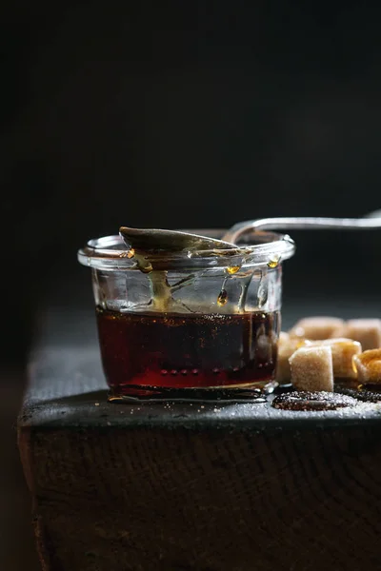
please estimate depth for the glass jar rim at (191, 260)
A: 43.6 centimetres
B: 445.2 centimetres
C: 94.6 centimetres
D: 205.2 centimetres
A
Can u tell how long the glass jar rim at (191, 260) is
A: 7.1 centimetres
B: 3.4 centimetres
A
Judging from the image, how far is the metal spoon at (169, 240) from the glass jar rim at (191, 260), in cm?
1.0 centimetres
